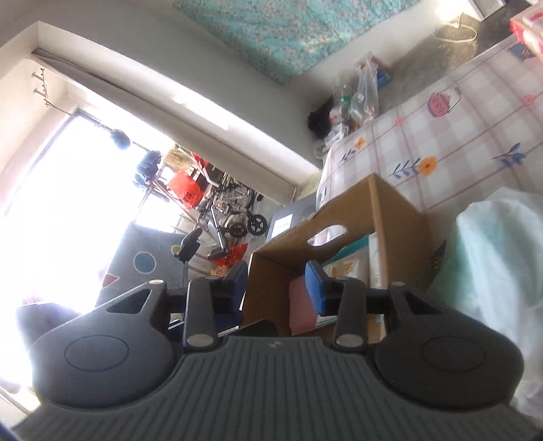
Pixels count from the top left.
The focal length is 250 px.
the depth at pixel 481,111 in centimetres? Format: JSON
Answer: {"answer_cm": 29}
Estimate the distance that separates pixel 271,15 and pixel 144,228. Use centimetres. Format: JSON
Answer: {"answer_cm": 232}
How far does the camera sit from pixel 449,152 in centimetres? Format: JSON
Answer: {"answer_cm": 34}
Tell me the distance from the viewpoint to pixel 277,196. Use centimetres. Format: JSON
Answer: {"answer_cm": 209}
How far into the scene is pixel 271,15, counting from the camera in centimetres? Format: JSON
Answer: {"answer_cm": 147}
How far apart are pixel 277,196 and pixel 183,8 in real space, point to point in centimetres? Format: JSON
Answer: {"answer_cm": 179}
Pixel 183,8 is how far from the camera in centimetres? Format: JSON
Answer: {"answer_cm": 148}
